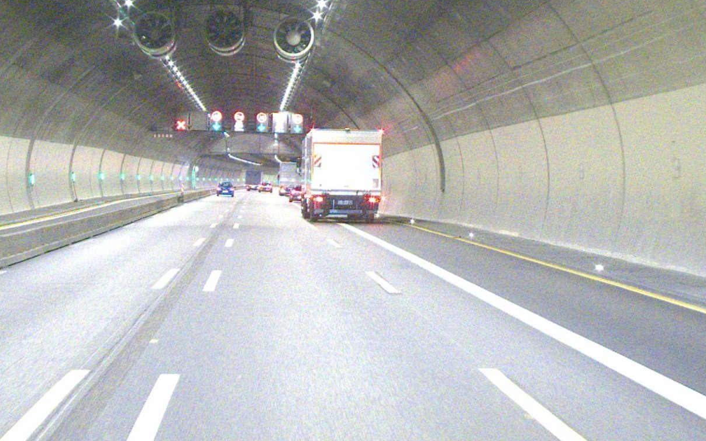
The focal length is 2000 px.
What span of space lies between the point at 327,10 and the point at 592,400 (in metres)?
59.0

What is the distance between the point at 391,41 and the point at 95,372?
56.4 m

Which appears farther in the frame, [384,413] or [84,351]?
[84,351]

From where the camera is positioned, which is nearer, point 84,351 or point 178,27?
point 84,351

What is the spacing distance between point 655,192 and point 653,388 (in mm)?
22749

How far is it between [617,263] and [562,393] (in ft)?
69.2

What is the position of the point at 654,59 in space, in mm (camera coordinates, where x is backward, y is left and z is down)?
(-35018, -5235, -2791)

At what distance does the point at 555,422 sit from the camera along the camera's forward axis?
12.8m

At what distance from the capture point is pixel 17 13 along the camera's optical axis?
5617cm

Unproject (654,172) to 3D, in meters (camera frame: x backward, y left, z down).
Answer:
(-37.66, -5.64, -0.89)

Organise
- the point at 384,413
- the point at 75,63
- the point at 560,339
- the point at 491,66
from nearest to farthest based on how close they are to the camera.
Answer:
the point at 384,413, the point at 560,339, the point at 491,66, the point at 75,63

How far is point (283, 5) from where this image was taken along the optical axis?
2965 inches

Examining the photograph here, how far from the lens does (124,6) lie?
68.8 meters

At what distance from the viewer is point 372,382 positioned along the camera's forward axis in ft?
49.8

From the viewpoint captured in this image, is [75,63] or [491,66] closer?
[491,66]

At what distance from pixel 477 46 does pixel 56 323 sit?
3533cm

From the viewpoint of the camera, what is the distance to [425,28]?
60.3 meters

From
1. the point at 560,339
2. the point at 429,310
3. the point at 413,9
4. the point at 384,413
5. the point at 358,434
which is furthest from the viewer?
the point at 413,9

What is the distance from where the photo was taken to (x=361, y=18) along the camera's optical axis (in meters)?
69.7

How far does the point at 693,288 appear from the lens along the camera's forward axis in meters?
27.2

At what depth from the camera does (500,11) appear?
46.2 metres

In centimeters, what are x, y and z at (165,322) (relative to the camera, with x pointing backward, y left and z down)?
(-2044, 192, 104)

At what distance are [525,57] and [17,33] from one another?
17.8 metres
